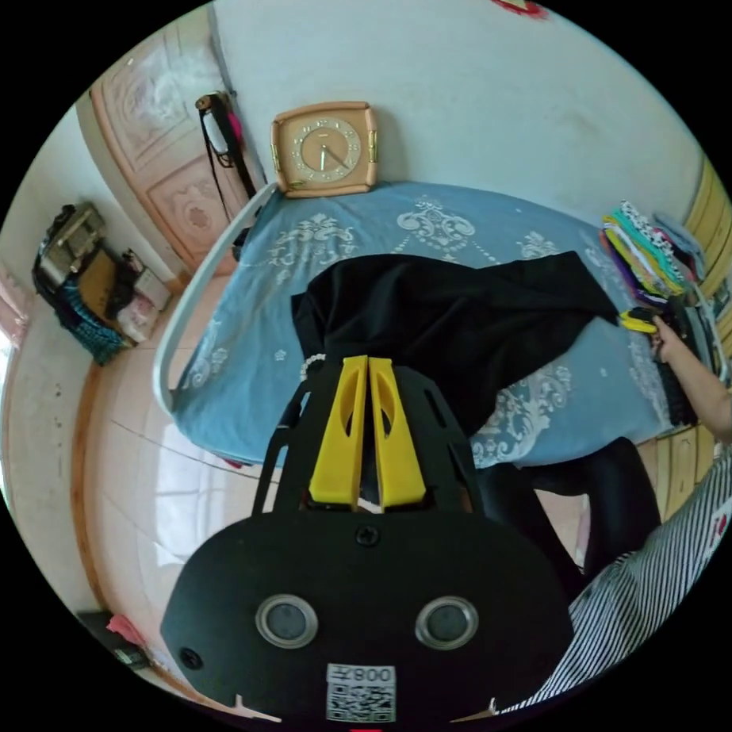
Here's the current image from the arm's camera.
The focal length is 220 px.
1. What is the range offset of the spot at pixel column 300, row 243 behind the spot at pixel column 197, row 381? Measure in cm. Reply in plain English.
Roughly 22.2 cm farther from the camera.
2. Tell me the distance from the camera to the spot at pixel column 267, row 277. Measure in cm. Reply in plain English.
It's 70.0 cm away.
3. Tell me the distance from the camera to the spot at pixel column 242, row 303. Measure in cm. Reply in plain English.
Maybe 66.3 cm.
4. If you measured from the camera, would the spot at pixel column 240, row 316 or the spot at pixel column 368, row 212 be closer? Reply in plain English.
The spot at pixel column 240, row 316 is nearer the lens.
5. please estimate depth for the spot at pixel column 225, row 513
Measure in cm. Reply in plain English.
Its depth is about 108.3 cm.
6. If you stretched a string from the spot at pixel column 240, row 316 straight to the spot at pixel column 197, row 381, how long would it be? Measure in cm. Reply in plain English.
24.5 cm
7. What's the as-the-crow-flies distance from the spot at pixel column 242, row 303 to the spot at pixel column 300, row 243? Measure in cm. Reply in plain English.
Straight line: 32.6 cm.
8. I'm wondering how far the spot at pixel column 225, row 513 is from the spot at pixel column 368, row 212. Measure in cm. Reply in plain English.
Around 187.2 cm, point to point.
